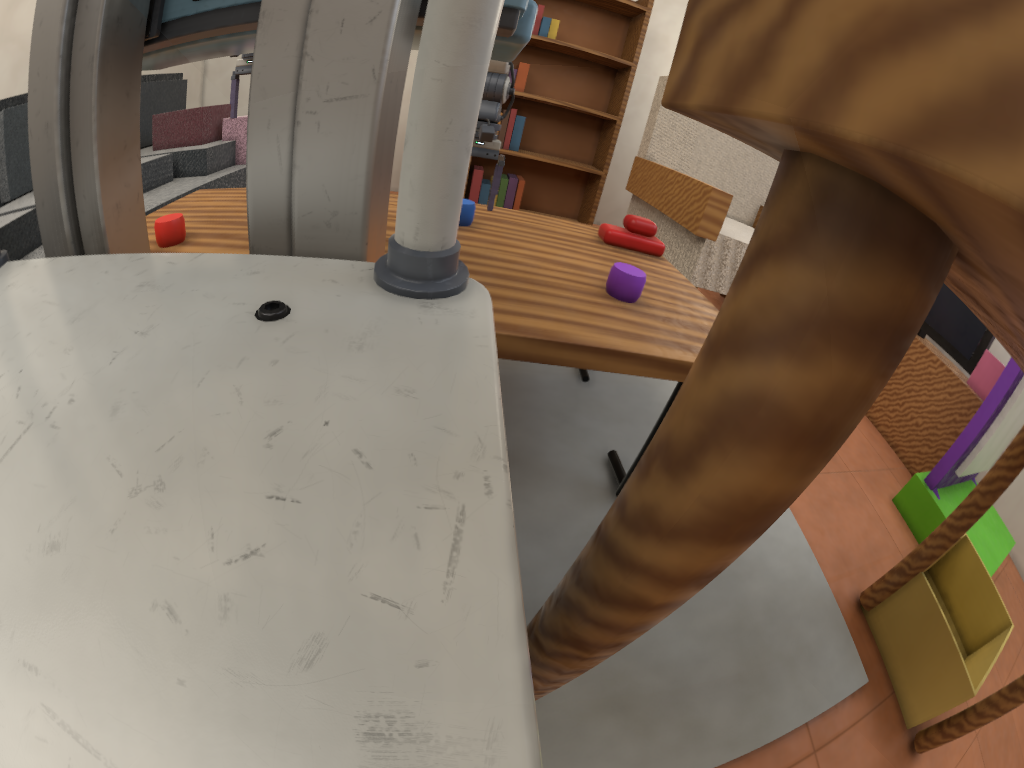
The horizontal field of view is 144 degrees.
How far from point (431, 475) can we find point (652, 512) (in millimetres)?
99

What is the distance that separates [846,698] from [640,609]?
98.5 centimetres

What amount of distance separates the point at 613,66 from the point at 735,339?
117.92 inches

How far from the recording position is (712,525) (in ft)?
0.453

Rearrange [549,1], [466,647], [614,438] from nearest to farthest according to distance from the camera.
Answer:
[466,647], [614,438], [549,1]

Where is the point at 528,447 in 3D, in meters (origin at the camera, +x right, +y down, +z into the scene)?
(0.040, 0.154, 0.977)

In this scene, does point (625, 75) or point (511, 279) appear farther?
point (625, 75)

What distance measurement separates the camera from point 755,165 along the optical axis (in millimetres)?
1867

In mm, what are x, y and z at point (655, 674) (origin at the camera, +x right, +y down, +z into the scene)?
(257, 520, 569)

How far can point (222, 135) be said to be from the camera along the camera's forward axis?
4.183 ft

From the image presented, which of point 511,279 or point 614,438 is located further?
point 614,438

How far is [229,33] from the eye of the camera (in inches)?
8.18

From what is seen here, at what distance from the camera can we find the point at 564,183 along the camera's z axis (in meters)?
2.711

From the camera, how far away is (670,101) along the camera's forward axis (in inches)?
4.46

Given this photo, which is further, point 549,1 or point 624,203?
point 624,203

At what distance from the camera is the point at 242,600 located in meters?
0.069

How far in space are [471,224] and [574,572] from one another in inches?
32.59

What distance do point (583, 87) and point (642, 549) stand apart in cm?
301.3

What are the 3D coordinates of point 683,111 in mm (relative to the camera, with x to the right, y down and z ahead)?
(61, -97, 113)

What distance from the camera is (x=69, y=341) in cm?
10.9

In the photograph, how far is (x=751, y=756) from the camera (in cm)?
43.4

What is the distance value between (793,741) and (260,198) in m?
1.144

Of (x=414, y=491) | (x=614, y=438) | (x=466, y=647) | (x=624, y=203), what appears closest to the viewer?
(x=466, y=647)
